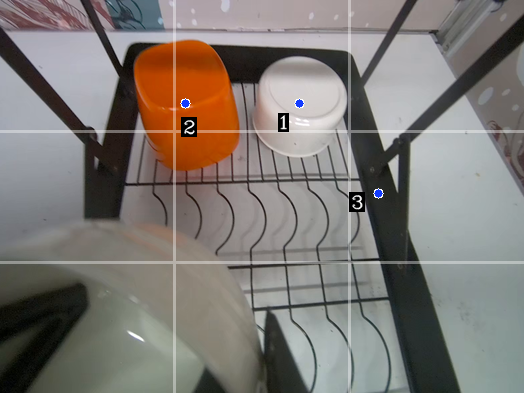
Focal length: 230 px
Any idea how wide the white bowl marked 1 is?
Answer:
9.6 cm.
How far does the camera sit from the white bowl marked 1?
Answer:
23.9 cm.
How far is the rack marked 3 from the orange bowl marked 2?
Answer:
21.2 cm.
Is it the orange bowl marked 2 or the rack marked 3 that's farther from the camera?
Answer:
The rack.
